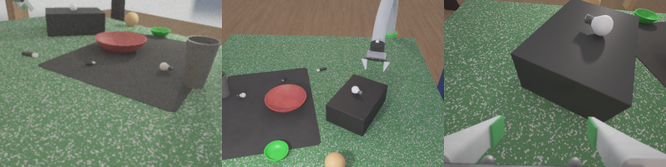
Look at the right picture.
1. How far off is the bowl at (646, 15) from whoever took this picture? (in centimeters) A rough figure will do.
42 cm
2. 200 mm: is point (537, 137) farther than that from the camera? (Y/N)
N
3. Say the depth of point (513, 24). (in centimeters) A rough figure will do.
34 cm
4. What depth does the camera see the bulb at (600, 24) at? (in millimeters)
166 mm
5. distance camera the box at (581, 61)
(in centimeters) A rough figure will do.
15 cm
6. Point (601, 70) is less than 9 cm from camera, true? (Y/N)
N
